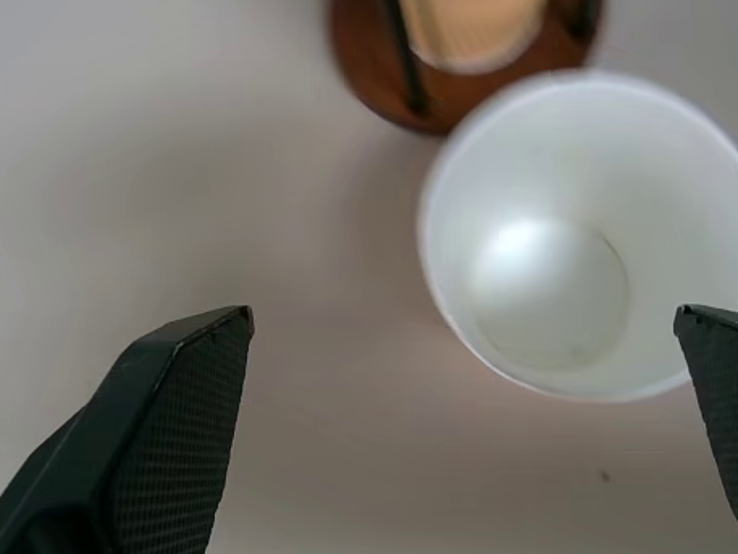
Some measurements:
Prompt: Who is nearer to the camera, the spot at pixel (304,99) or the spot at pixel (451,173)?
a: the spot at pixel (451,173)
b: the spot at pixel (304,99)
Response: a

Prompt: What's the depth of the spot at pixel (201,339) in this frame?
a: 53 millimetres
b: 82 millimetres
Response: b

Prompt: Not the pixel distance, the real one: how far is the spot at pixel (201,339) from the spot at pixel (536,327)?
a: 101 millimetres
b: 149 millimetres
Response: b

Prompt: Quick one: depth of the spot at pixel (536,327)?
a: 210 millimetres
b: 305 millimetres
Response: a

